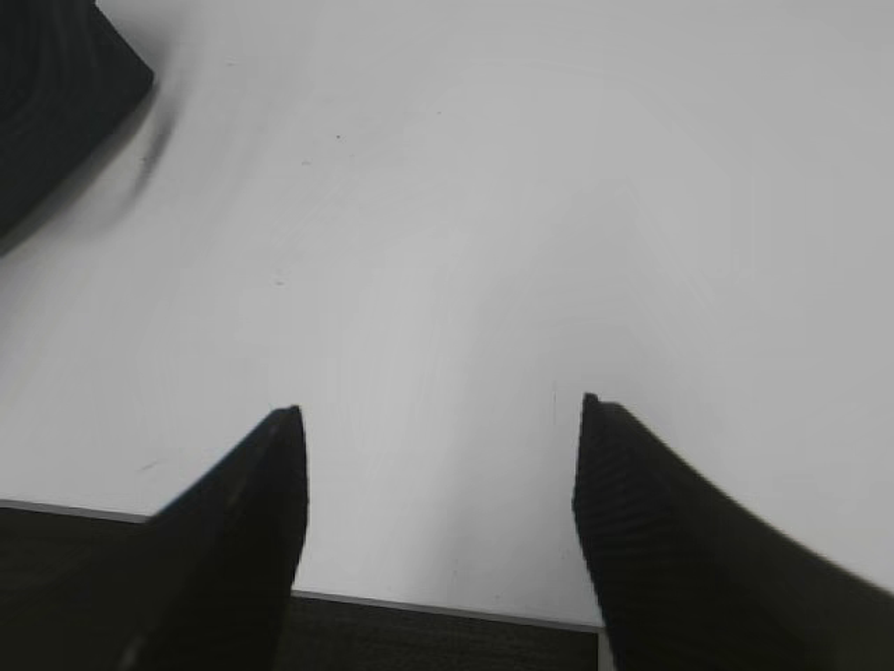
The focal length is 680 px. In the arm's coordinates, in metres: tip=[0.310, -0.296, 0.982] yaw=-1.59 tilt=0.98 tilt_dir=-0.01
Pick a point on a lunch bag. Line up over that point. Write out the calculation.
Lunch bag: at (56, 99)
Where the gripper would land: (443, 624)
Gap right in the picture: about -0.221 m
Gap up in the picture: about 0.277 m
Picture right, in the arm's axes = (cos(yaw), sin(yaw)) = (cos(-1.59), sin(-1.59)) = (-0.019, -1.000)
Picture up, in the arm's axes = (-sin(yaw), cos(yaw)) = (1.000, -0.019)
Move = gap right * picture right + gap up * picture up = -0.221 * (-0.019, -1.000) + 0.277 * (1.000, -0.019) = (0.281, 0.216) m
Goal = tip + move = (0.310, -0.296) + (0.281, 0.216) = (0.591, -0.080) m
Distance to move = sqrt(0.281^2 + 0.216^2) = 0.354 m
Already lined up (within 0.02 m)? 0.354 >= 0.02, so no
